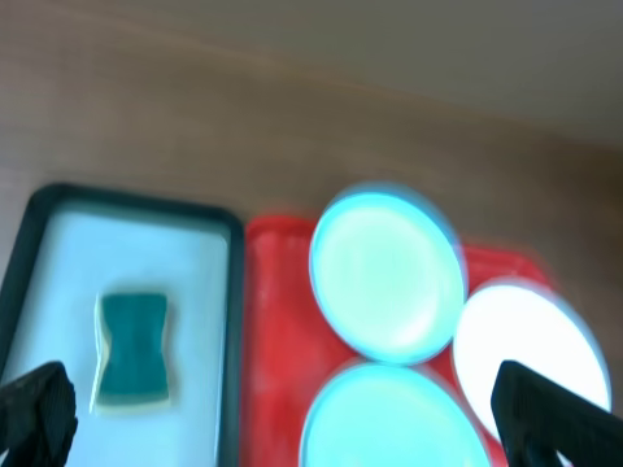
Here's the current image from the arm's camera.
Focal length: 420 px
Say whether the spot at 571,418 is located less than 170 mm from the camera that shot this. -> Yes.
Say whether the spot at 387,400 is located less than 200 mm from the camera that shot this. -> No.
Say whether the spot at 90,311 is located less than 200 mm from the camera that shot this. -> No.
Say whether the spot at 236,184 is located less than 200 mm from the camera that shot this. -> No.
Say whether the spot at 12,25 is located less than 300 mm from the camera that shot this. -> No.
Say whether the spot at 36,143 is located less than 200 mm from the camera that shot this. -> No.
